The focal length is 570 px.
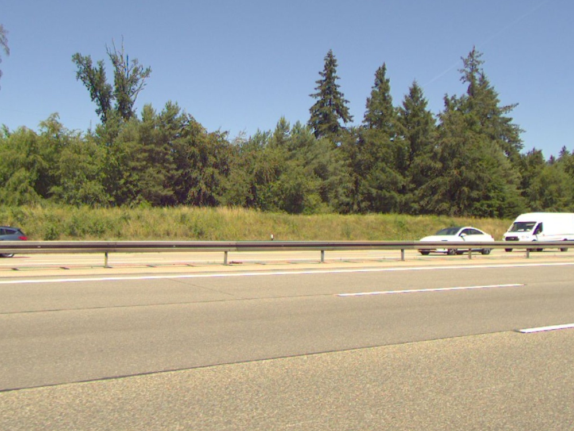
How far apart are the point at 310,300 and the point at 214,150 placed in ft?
175

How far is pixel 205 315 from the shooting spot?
8119 mm

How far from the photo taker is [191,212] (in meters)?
43.0

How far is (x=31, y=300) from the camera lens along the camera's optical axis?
8.52 metres

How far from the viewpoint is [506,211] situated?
8186 cm

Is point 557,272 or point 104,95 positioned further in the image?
point 104,95

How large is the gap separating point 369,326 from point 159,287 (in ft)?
14.9

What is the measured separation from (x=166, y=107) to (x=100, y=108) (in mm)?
15100

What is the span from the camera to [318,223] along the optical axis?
167ft

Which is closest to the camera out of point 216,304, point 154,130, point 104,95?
point 216,304

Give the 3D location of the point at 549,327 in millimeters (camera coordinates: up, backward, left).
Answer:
(-1477, -8512, -3545)

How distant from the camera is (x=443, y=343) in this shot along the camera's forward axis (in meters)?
7.16

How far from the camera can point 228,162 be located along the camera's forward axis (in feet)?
206

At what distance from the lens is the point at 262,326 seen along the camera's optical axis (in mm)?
7698

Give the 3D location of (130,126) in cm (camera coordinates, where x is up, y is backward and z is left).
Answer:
(959, -6098, 1736)

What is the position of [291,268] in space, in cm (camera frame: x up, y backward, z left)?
(-139, -1566, -9)

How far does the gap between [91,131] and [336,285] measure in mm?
56461

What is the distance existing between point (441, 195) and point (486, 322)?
7344cm

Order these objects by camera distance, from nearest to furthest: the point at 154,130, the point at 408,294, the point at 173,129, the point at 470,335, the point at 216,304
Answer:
the point at 470,335, the point at 216,304, the point at 408,294, the point at 154,130, the point at 173,129

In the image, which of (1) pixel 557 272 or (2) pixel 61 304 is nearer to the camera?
(2) pixel 61 304

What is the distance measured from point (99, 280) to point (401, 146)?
74871 millimetres

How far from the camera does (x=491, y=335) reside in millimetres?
7718

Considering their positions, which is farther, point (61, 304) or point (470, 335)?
point (61, 304)
